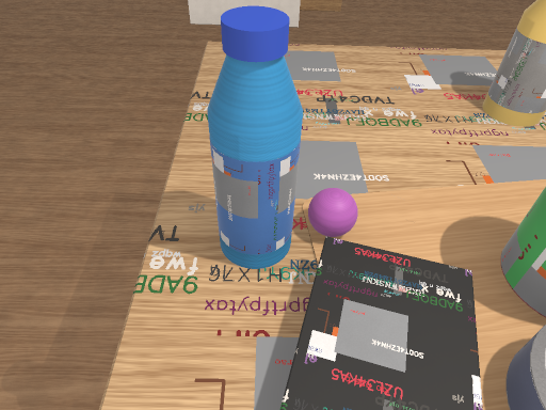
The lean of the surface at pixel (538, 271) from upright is 0 deg.
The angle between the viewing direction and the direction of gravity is 45 deg.
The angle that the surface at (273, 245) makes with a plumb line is 0 deg.
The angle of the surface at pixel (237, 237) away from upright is 0 deg.
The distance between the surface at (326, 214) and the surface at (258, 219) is 5 centimetres.
